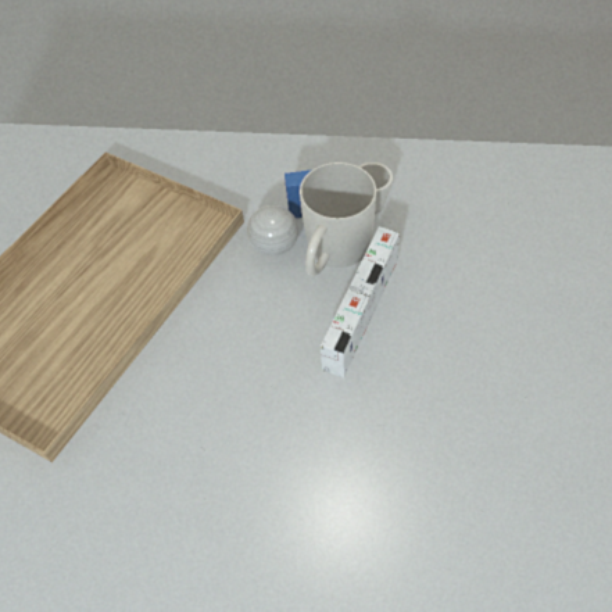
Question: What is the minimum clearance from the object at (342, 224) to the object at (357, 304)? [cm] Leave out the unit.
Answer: 0.7

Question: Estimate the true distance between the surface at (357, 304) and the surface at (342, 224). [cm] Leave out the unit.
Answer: 8.6

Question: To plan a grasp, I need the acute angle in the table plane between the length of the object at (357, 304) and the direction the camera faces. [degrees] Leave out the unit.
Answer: 28

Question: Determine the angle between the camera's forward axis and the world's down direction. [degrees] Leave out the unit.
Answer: 34

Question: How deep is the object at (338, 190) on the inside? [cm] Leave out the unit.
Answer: 8.6

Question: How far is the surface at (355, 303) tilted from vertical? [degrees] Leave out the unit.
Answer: 89

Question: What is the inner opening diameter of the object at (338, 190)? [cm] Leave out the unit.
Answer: 7.6

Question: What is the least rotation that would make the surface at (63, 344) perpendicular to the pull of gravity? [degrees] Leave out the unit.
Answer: 0

